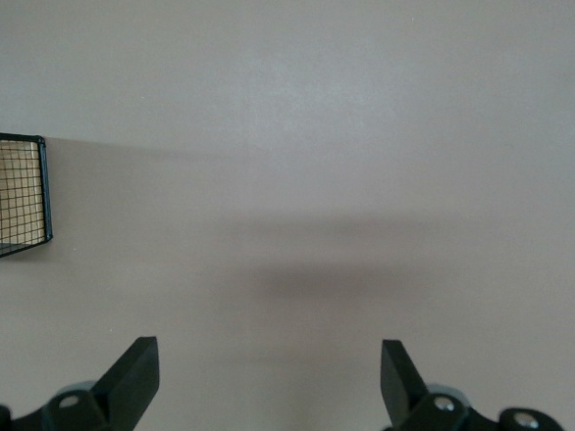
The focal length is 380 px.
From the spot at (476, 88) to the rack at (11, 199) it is 67 centimetres.
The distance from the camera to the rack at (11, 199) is 54 centimetres.
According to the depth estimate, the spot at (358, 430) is 61 centimetres from the camera.
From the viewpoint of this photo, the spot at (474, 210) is 54 centimetres away.
